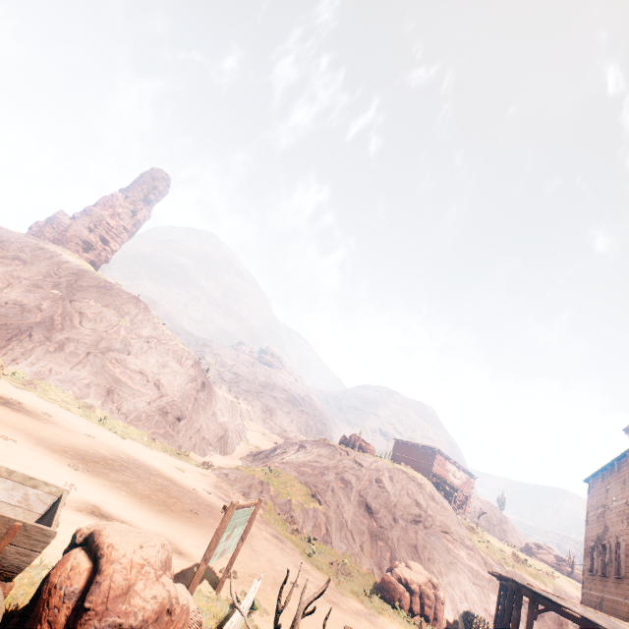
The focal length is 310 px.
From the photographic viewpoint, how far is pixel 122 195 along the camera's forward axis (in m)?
62.5

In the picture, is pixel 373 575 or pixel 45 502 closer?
pixel 45 502

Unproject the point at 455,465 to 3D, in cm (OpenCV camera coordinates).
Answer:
(2063, 2207, 4600)

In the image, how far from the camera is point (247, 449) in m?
41.6

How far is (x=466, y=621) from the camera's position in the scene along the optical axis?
19.6m

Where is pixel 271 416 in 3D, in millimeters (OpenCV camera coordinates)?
(-8403, 19992, 61812)

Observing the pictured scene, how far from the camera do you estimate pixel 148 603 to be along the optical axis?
3840 mm

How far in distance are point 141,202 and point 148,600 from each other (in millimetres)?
73179

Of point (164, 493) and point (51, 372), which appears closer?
point (164, 493)

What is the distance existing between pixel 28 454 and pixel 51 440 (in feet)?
10.7

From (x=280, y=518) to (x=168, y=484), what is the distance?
8.07 m

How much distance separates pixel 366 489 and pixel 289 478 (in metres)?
6.93

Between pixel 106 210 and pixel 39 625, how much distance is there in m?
70.8

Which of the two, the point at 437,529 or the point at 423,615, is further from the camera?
the point at 437,529

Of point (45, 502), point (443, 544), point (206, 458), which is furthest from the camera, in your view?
point (206, 458)

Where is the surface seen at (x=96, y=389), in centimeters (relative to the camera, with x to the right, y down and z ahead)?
(-1935, 668, 2795)

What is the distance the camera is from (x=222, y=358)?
70875 millimetres

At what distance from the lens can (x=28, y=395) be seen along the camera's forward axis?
20.1 m

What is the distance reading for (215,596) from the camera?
796 cm

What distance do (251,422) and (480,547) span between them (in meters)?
37.7

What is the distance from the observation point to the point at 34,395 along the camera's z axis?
2092cm

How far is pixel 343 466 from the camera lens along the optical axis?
30781 mm

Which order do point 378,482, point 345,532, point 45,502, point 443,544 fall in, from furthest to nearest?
point 378,482, point 443,544, point 345,532, point 45,502
